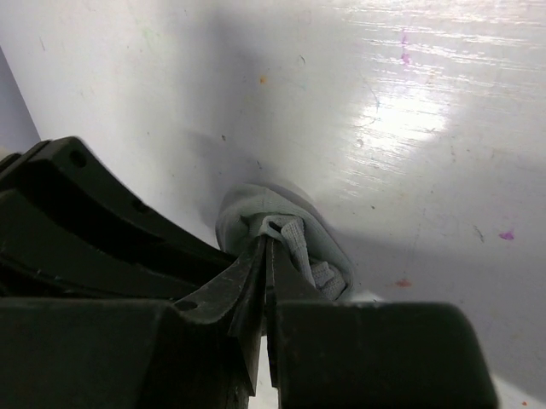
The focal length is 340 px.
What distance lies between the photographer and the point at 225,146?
0.546 feet

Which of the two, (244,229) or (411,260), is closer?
(411,260)

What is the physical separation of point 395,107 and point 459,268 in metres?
0.053

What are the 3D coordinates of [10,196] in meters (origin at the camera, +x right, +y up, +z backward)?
(-0.090, 0.002, -0.110)

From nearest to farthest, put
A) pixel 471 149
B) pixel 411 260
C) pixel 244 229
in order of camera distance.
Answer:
1. pixel 471 149
2. pixel 411 260
3. pixel 244 229

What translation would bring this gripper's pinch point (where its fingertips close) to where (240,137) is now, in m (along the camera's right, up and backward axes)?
(-0.013, 0.049, -0.006)

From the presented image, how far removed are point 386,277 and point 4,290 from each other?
13.2 centimetres

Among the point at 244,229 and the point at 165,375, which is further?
the point at 244,229

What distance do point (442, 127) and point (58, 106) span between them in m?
0.414

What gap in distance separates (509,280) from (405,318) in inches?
3.19

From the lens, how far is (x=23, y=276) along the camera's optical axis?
4.49 inches

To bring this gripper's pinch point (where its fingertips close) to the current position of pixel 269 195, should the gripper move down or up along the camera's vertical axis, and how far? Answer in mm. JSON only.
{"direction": "up", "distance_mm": 22}

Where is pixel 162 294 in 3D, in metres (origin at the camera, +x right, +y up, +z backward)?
(-0.046, -0.036, -0.132)

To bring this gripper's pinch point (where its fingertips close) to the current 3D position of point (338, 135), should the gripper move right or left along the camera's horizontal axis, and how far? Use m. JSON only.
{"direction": "right", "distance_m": 0.025}

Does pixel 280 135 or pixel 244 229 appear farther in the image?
pixel 244 229

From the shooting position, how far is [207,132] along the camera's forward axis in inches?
6.82

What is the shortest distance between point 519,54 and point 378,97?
0.117ft

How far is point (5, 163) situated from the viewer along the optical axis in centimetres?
13.3

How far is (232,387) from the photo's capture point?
2.75 inches

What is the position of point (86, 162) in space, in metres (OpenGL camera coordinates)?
(-0.083, 0.017, -0.142)

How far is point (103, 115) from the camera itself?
0.903ft

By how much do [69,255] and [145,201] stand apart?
6.90 inches

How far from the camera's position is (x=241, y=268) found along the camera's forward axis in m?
0.103

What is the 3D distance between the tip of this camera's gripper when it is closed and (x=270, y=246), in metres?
0.021

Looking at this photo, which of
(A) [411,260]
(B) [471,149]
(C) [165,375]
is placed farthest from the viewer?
(A) [411,260]

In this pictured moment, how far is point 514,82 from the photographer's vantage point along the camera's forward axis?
0.075 m

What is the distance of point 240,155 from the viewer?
161mm
